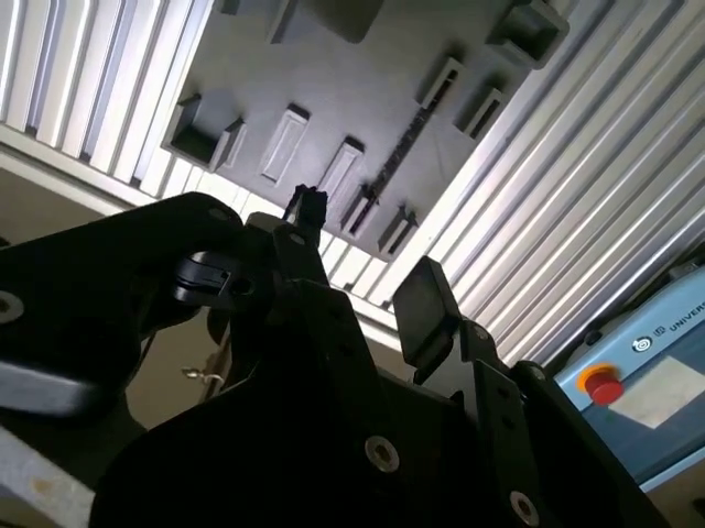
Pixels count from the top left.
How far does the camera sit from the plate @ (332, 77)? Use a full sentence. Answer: In this image, the depth of the plate @ (332, 77) is roughly 30.3 centimeters.
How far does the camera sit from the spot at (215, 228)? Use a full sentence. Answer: In this image, the depth of the spot at (215, 228) is roughly 10.0 centimeters.
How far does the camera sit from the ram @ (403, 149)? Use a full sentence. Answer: In this image, the depth of the ram @ (403, 149) is roughly 31.8 centimeters.
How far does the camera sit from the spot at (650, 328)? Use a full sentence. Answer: In this image, the depth of the spot at (650, 328) is roughly 36.9 centimeters.
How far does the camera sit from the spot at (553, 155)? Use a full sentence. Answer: In this image, the depth of the spot at (553, 155) is roughly 33.9 centimeters.
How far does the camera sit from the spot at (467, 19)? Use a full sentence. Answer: In this image, the depth of the spot at (467, 19) is roughly 28.7 centimeters.
